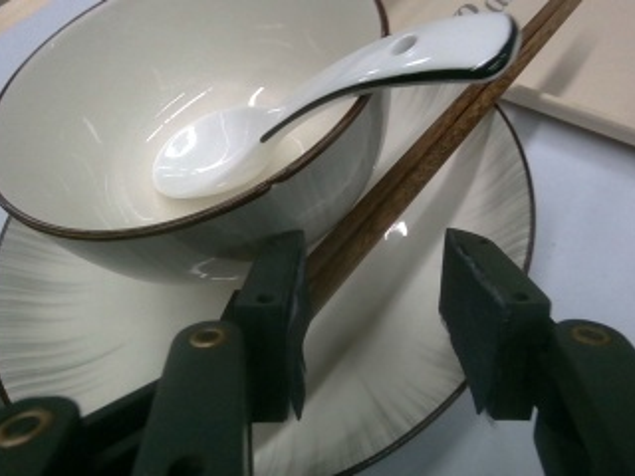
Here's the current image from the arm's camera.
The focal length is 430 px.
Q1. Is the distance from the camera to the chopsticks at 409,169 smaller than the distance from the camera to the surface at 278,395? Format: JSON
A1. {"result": false}

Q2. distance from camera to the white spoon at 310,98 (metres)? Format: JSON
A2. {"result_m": 0.105}

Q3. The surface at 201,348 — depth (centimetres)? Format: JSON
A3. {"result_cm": 6.8}

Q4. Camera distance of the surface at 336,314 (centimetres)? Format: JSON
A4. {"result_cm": 14.6}

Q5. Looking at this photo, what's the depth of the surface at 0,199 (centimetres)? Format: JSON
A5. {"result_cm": 11.0}

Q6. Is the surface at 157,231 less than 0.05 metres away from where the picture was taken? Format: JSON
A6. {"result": false}

